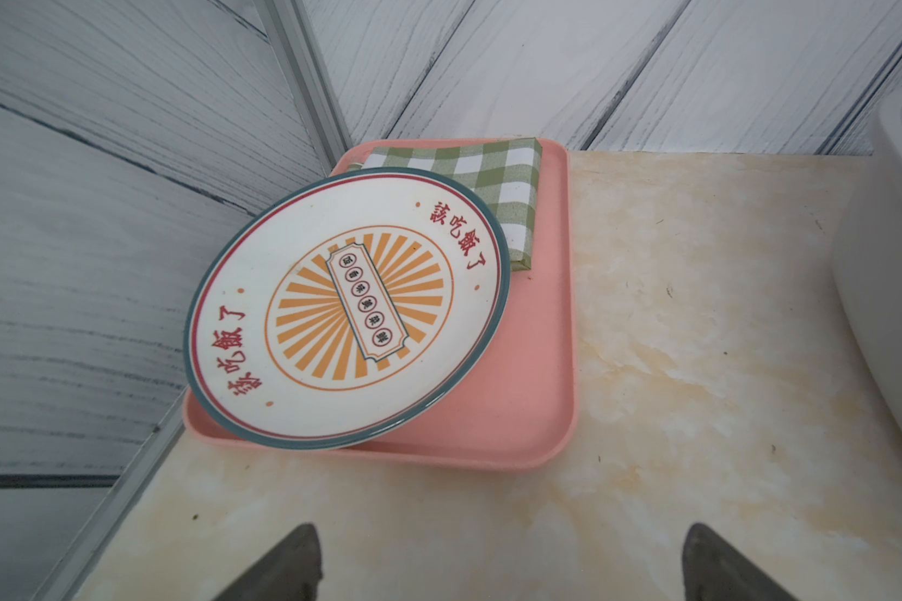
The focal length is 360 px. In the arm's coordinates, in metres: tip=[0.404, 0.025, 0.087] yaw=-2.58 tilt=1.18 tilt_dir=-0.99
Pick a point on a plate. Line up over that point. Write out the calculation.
Plate: pixel (348, 306)
Going straight down, the gripper lands at: (496, 581)
Error right in the picture: about -0.094 m
Error up in the picture: about 0.140 m
Picture right, in the arm's axes = (cos(yaw), sin(yaw)) = (cos(-2.58), sin(-2.58)) = (-0.846, -0.533)
Picture up, in the arm's axes = (-sin(yaw), cos(yaw)) = (0.533, -0.846)
Move = error right * picture right + error up * picture up = -0.094 * (-0.846, -0.533) + 0.140 * (0.533, -0.846) = (0.154, -0.068) m
New position = tip + move = (0.404, 0.025) + (0.154, -0.068) = (0.558, -0.043) m
Length of the move = sqrt(0.154^2 + (-0.068)^2) = 0.168 m
Lined up before moving (within 0.02 m)? 0.168 >= 0.02, so no
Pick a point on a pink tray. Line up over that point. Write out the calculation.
Pink tray: pixel (500, 424)
Going straight down, the gripper lands at: (496, 581)
Error right in the picture: about 0.004 m
Error up in the picture: about 0.066 m
Picture right, in the arm's axes = (cos(yaw), sin(yaw)) = (cos(-2.58), sin(-2.58)) = (-0.846, -0.533)
Picture up, in the arm's axes = (-sin(yaw), cos(yaw)) = (0.533, -0.846)
Move = error right * picture right + error up * picture up = 0.004 * (-0.846, -0.533) + 0.066 * (0.533, -0.846) = (0.032, -0.058) m
New position = tip + move = (0.404, 0.025) + (0.032, -0.058) = (0.436, -0.033) m
Length of the move = sqrt(0.032^2 + (-0.058)^2) = 0.066 m
Lined up before moving (within 0.02 m)? 0.066 >= 0.02, so no
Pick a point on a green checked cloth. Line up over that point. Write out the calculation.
Green checked cloth: pixel (496, 168)
Going straight down, the gripper lands at: (496, 581)
Error right in the picture: about 0.006 m
Error up in the picture: about 0.278 m
Picture right, in the arm's axes = (cos(yaw), sin(yaw)) = (cos(-2.58), sin(-2.58)) = (-0.846, -0.533)
Picture up, in the arm's axes = (-sin(yaw), cos(yaw)) = (0.533, -0.846)
Move = error right * picture right + error up * picture up = 0.006 * (-0.846, -0.533) + 0.278 * (0.533, -0.846) = (0.143, -0.238) m
New position = tip + move = (0.404, 0.025) + (0.143, -0.238) = (0.547, -0.213) m
Length of the move = sqrt(0.143^2 + (-0.238)^2) = 0.278 m
Lined up before moving (within 0.02 m)? 0.278 >= 0.02, so no
